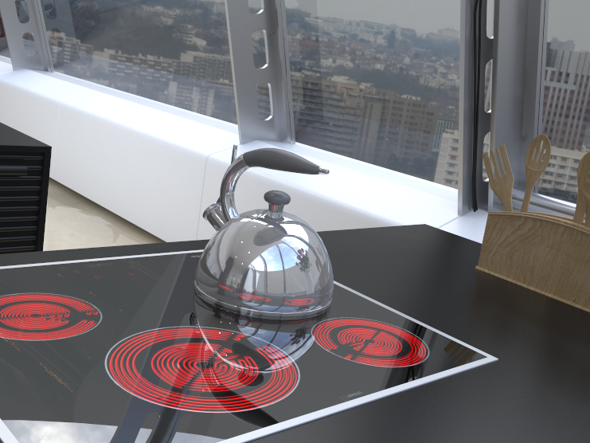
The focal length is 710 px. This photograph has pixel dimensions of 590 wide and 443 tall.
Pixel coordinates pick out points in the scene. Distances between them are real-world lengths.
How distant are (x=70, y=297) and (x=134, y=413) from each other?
1.06 feet

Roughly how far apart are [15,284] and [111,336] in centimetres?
21

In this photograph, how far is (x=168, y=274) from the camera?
1153 mm

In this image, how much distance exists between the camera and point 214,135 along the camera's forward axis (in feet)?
13.7

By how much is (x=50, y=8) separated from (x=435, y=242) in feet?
18.1

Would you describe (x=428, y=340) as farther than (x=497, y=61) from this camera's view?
No

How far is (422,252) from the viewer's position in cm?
154

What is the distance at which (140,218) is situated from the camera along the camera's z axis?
4412 mm

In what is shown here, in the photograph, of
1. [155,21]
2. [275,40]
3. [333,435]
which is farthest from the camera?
[155,21]

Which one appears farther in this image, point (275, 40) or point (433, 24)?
point (275, 40)

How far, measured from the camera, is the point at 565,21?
255 centimetres

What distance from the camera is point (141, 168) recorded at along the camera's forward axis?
14.4 ft

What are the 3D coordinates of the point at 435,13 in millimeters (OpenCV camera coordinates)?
(612, -905, 3007)

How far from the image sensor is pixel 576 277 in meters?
1.31

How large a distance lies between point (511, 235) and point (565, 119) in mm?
1475

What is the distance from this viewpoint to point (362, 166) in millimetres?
3603

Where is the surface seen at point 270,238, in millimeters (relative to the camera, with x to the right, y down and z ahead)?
(-36, 25, 1052)

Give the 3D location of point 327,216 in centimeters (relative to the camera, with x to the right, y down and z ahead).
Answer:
(15, -2, 315)

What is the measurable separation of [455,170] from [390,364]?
240cm

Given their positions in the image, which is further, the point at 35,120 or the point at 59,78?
the point at 59,78

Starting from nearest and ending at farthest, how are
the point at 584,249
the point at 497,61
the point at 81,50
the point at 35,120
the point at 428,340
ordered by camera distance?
the point at 428,340 → the point at 584,249 → the point at 497,61 → the point at 35,120 → the point at 81,50

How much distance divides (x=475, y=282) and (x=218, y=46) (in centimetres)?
335

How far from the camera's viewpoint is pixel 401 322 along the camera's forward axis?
3.57ft
